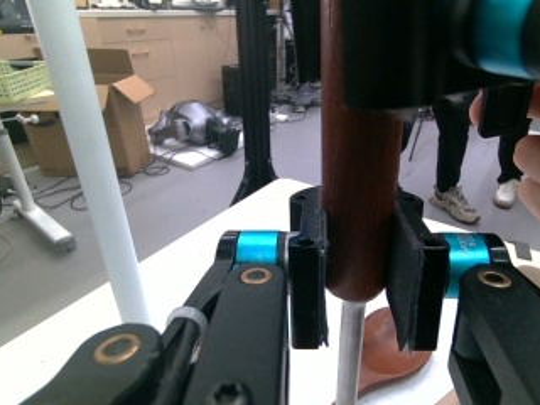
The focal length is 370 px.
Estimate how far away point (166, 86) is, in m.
2.720
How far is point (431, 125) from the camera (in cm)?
323.5
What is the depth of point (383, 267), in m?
0.094
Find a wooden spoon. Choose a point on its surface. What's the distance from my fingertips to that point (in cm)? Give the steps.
Where the fingertips would meet: pixel (348, 226), depth ≈ 11.4 cm
Wooden spoon: pixel (390, 365), depth ≈ 33.9 cm
Ahead = object depth - fingertip depth = 33.9 - 11.4 = 22.5 cm
Right of the fingertips ≈ 5.8 cm
Down from the fingertips ≈ 14.4 cm
Straight-line distance = √(ahead² + right² + down²) = √(22.5² + 5.8² + 14.4²) = 27.3 cm
